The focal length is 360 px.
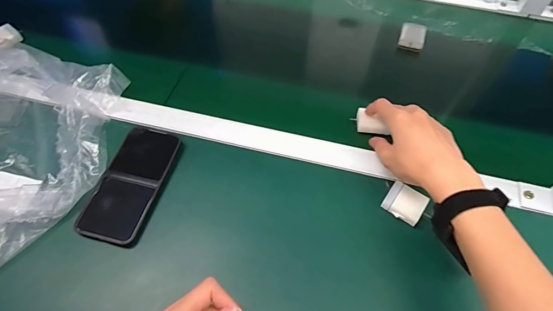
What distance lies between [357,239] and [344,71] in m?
1.574

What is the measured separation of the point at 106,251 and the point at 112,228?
27mm

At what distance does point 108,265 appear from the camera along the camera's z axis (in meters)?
0.421

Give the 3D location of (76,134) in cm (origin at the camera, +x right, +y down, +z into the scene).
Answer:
(-28.0, -3.0, 50.2)

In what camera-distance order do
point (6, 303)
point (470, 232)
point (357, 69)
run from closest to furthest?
point (470, 232)
point (6, 303)
point (357, 69)

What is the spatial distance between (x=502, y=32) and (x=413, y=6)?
195mm

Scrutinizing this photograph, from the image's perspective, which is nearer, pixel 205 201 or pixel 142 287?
pixel 142 287

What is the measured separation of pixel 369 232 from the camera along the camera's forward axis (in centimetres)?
45.2

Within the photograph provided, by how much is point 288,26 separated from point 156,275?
1561 mm

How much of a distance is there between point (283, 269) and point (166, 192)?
0.180 m

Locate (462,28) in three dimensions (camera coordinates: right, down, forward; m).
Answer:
(0.422, -0.288, 0.814)

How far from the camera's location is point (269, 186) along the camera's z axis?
476 millimetres

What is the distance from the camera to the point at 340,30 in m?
1.772

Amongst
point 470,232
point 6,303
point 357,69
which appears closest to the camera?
point 470,232

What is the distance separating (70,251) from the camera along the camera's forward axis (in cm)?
42.5

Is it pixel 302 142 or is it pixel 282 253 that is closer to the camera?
pixel 282 253

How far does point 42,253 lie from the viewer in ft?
1.396

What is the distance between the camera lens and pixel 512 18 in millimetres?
723

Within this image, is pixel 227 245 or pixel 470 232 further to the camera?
pixel 227 245

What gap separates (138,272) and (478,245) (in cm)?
36.1

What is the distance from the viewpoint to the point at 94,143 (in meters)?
0.506

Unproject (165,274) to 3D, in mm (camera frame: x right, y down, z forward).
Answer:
(-130, 141, 422)

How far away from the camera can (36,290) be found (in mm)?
403
